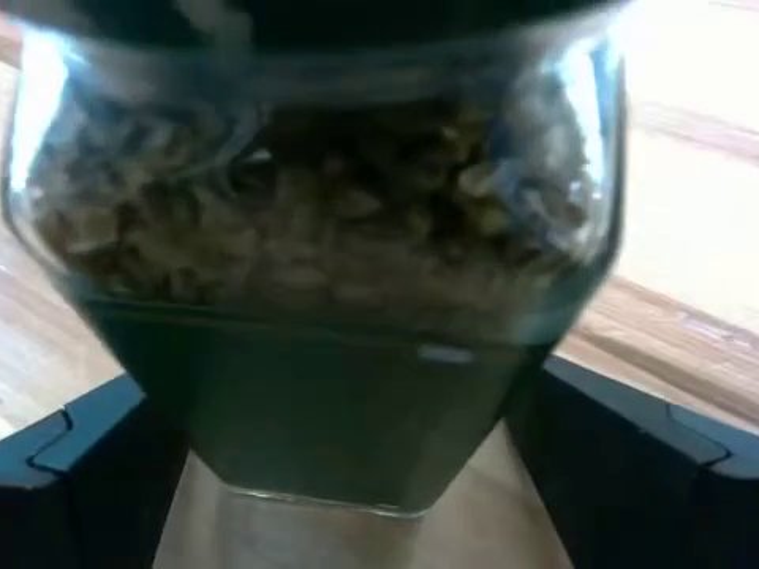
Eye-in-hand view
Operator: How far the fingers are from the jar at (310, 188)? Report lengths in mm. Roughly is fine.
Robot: 70
